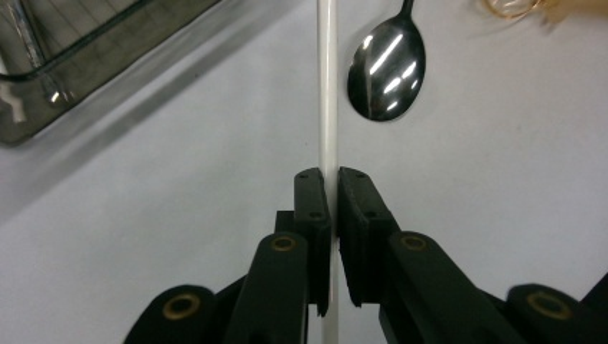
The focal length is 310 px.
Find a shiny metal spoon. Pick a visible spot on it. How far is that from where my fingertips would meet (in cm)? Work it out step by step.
Where the fingertips would meet: at (332, 189), depth ≈ 11.2 cm
Shiny metal spoon: at (389, 60), depth ≈ 15.7 cm
Forward = object depth − fingertip depth = 15.7 − 11.2 = 4.5 cm
Right of the fingertips ≈ 3.3 cm
Down from the fingertips ≈ -6.3 cm
Straight-line distance = √(forward² + right² + down²) = √(4.5² + 3.3² + (-6.3)²) = 8.4 cm
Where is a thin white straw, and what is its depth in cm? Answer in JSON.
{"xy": [326, 72], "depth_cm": 8.9}
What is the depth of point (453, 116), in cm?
16.5
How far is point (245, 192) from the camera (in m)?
0.150
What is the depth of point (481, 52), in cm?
17.1
